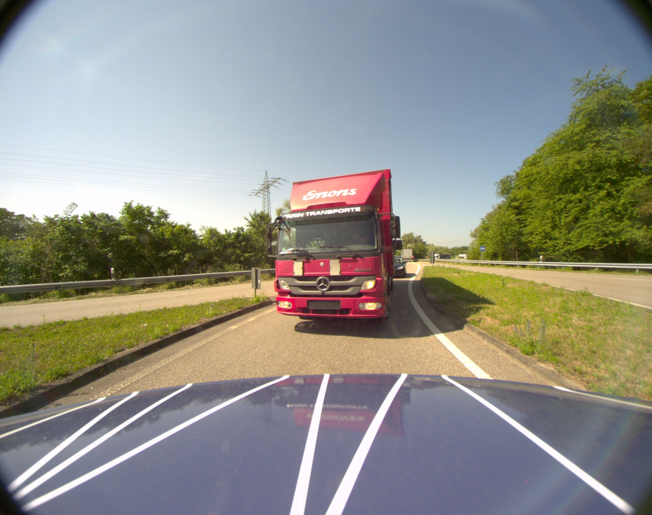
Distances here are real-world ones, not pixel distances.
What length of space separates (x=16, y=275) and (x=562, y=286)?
30086 millimetres

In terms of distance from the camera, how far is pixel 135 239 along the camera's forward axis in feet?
51.5

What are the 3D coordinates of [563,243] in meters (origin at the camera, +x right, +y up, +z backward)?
(22.78, 1.55, -22.04)

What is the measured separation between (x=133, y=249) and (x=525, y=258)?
44407 millimetres

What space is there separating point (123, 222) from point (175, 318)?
14.8 meters

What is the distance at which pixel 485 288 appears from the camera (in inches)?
374

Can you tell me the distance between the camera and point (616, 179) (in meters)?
20.3

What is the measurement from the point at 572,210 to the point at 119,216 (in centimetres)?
3753

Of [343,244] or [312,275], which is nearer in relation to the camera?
[312,275]

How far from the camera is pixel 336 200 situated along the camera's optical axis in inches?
186

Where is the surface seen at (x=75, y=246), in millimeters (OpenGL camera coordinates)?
(-17372, 970, -15764)

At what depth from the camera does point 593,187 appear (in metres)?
23.6

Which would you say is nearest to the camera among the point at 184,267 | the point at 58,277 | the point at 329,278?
the point at 329,278

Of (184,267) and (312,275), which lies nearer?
(312,275)

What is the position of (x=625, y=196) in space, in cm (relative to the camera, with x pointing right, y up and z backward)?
(2414, 516, -1856)

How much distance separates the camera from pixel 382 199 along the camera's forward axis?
5.04 m

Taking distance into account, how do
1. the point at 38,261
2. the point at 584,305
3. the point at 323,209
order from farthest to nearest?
the point at 38,261
the point at 584,305
the point at 323,209

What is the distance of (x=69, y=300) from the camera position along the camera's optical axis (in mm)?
10382

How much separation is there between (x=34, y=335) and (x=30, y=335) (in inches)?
2.4

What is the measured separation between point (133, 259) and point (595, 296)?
85.9 feet

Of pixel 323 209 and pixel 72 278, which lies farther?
pixel 72 278

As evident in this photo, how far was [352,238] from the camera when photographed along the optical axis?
5.19 metres

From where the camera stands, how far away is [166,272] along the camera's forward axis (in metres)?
19.0
